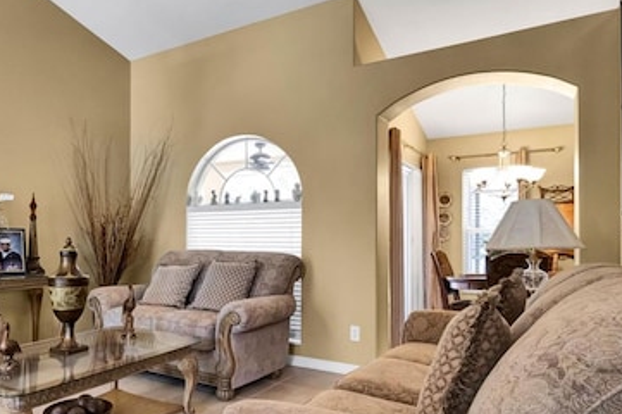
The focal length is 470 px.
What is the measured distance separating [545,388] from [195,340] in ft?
7.47

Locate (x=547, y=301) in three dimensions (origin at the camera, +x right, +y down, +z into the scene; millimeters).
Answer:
(785, 333, 1810)

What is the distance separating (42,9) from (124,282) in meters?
2.83

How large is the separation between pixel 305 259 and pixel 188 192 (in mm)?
1447

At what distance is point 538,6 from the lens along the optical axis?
13.4ft

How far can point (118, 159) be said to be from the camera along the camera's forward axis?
4.87m

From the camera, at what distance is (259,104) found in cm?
438

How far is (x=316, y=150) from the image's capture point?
4141mm

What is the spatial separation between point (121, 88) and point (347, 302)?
3.34 m

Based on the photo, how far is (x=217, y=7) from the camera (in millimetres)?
4248

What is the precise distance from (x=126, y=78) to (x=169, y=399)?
3618 millimetres

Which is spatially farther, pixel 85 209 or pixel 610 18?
pixel 85 209

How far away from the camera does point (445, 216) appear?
712 cm

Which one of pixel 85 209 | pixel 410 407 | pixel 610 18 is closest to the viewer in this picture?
pixel 410 407

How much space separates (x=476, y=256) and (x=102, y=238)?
16.4ft

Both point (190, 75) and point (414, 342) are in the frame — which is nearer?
point (414, 342)

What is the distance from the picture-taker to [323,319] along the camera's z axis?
13.2ft

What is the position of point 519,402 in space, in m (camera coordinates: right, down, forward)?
(0.40, 0.40, 1.03)

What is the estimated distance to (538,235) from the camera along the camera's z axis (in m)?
2.81

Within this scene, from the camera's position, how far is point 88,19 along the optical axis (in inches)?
177

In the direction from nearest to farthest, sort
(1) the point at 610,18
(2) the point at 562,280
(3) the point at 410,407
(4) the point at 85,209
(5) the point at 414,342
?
1. (3) the point at 410,407
2. (2) the point at 562,280
3. (5) the point at 414,342
4. (1) the point at 610,18
5. (4) the point at 85,209

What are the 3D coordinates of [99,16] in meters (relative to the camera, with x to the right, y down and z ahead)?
(-2.11, -1.89, 4.44)

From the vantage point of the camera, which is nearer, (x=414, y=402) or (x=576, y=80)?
(x=414, y=402)
